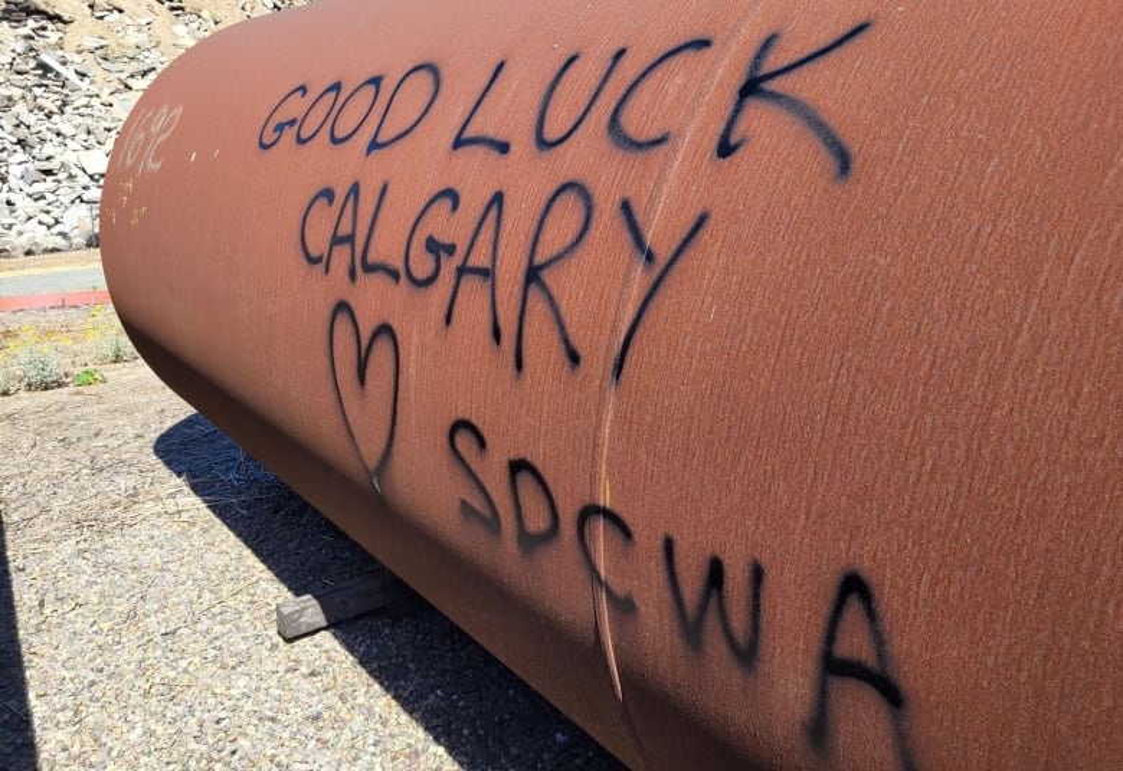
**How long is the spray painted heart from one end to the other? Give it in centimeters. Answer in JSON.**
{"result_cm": 46}

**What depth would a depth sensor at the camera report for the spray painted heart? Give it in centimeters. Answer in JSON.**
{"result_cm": 371}

